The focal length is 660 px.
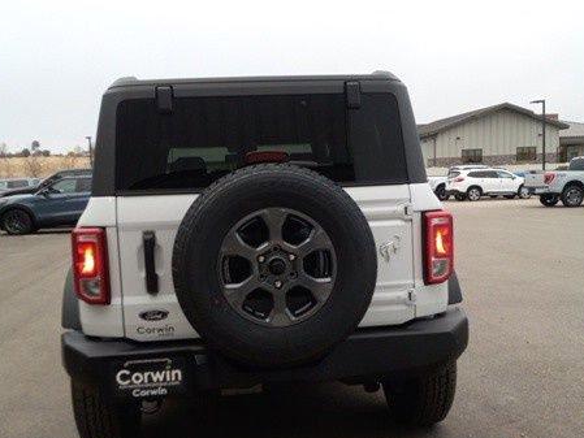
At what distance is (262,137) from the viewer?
3.33 meters

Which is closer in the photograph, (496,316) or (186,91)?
(186,91)

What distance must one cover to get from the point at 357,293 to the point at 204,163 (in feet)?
3.38

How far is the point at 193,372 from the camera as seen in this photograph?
9.55ft

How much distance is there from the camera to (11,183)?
27735 millimetres

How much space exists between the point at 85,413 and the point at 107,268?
2.84 feet

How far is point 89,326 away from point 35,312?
15.6 feet

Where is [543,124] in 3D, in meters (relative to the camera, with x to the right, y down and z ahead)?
(17.96, -6.78, 47.28)

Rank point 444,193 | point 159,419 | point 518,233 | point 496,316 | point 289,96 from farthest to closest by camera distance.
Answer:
point 444,193 > point 518,233 > point 496,316 > point 159,419 > point 289,96

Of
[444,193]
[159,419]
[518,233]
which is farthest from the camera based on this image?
[444,193]

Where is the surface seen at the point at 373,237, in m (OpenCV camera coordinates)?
(0.38, 0.09, 3.08)

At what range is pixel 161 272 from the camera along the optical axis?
9.84 ft

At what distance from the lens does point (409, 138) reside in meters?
3.26

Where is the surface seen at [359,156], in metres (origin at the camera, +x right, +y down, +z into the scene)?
(0.33, -0.31, 3.25)

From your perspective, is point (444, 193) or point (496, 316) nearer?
point (496, 316)

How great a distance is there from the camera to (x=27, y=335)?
20.6 feet

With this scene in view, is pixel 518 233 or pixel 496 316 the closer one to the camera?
pixel 496 316

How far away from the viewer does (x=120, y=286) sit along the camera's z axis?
301 centimetres

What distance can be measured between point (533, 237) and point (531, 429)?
10.8m

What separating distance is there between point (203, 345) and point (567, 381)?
2818 mm

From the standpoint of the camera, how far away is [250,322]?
2744 millimetres

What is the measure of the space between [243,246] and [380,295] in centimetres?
78

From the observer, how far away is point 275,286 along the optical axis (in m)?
2.76
